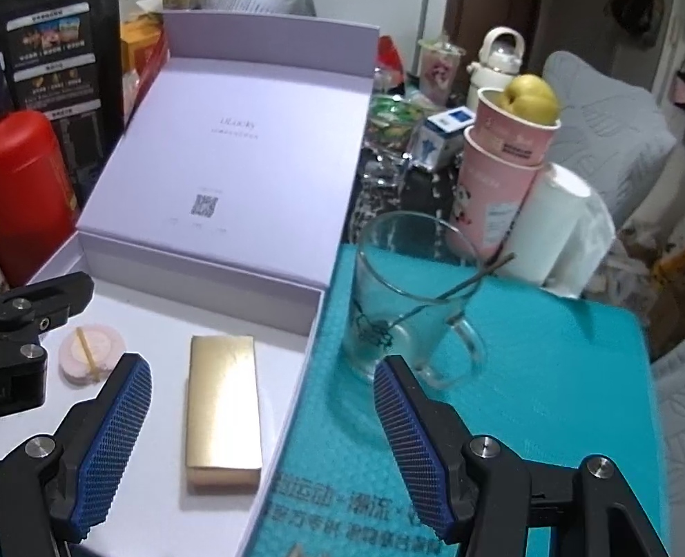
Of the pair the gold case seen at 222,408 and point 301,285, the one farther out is point 301,285.
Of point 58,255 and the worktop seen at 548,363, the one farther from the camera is the worktop seen at 548,363.
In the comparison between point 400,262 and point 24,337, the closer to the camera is point 24,337.
